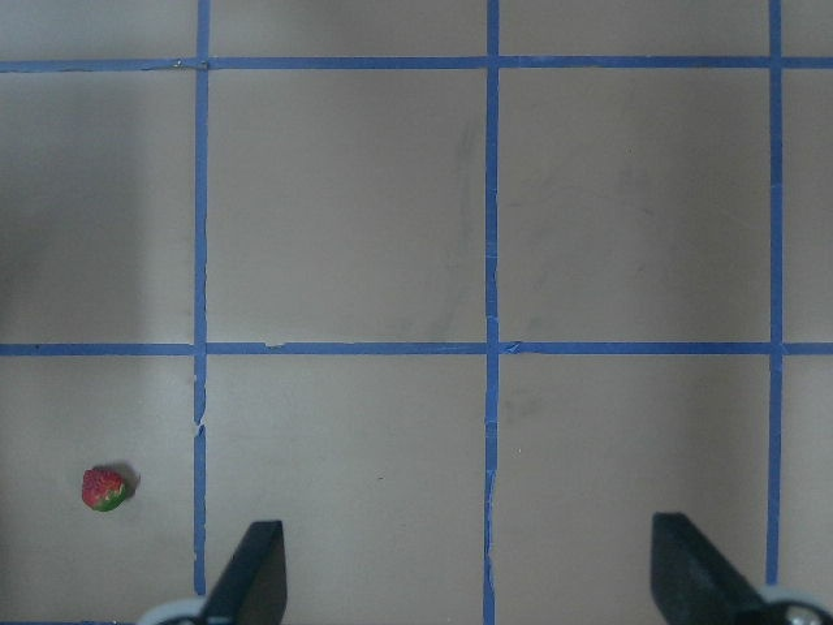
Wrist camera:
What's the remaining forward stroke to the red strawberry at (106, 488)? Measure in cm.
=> around 31.3 centimeters
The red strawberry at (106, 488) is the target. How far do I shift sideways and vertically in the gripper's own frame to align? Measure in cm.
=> 26.7 centimeters to the left; 11.7 centimeters down
